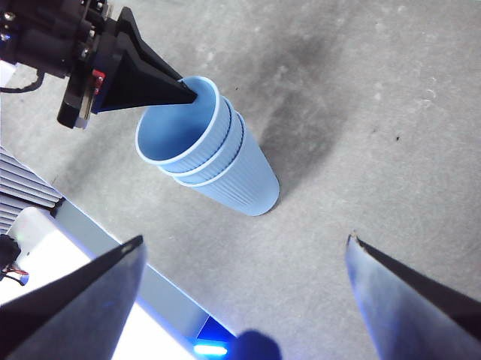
Q: how far are the fingertips from the top cup?
18.4 centimetres.
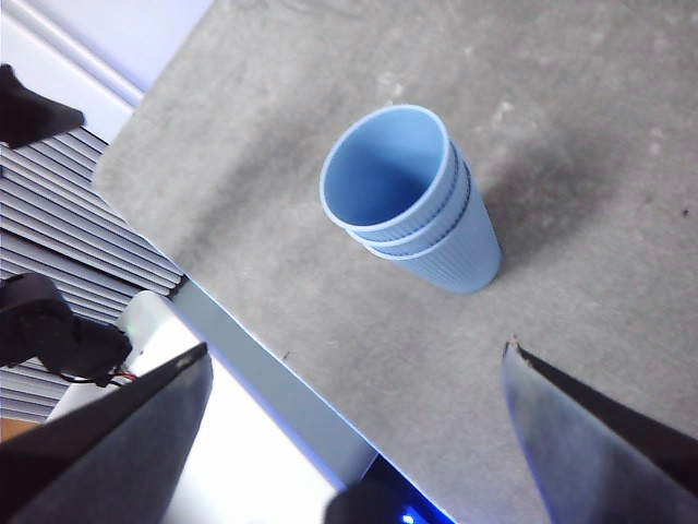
Q: how far are the fingertips from the top cup?
21.7 centimetres.
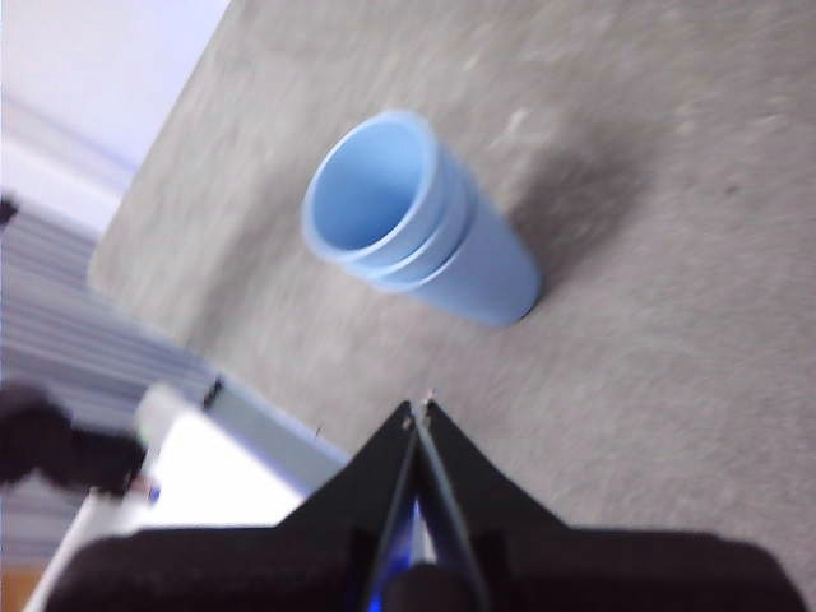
Q: how far are the fingertips from the top cup?
22.1 centimetres.
